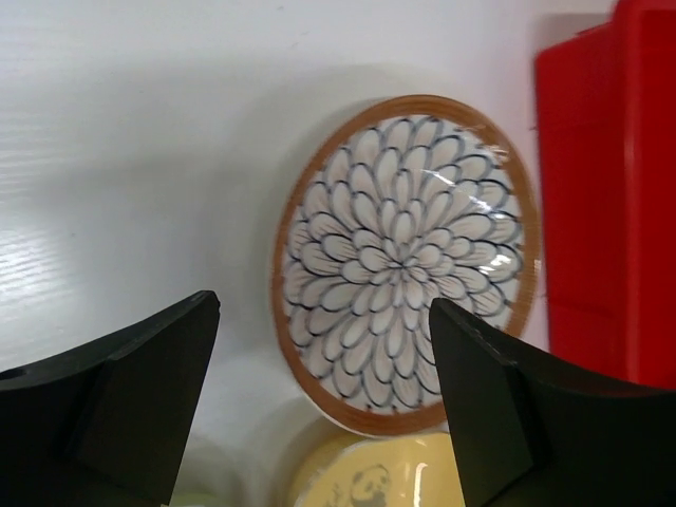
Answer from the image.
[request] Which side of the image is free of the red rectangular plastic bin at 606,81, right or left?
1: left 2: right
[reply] 1
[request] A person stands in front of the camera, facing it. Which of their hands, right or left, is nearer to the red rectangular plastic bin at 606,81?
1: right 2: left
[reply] 2
